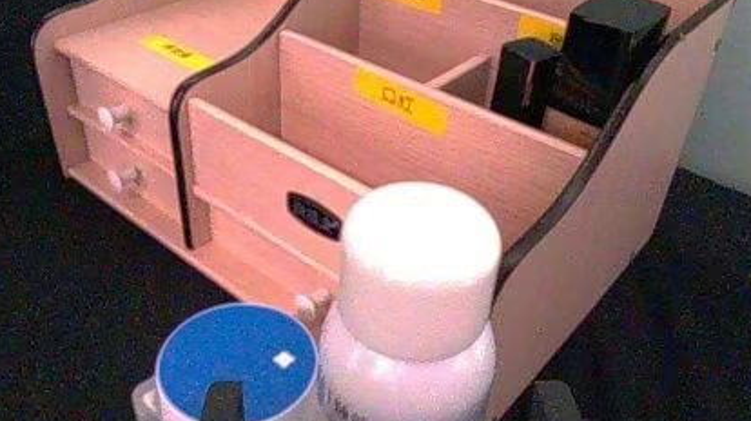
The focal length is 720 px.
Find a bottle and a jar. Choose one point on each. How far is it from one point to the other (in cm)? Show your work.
Bottle: pixel (403, 369), depth ~ 15.7 cm
Jar: pixel (238, 342), depth ~ 24.5 cm
Difference in the image plane ~ 5.3 cm
Depth difference = 24.5 - 15.7 = 8.8 cm
Straight-line distance = sqrt(difference in the image plane**2 + depth difference**2) = sqrt(5.3**2 + 8.8**2) = 10.3 cm
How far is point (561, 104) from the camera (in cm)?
27.7
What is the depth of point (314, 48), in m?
0.326
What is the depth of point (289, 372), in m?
0.234
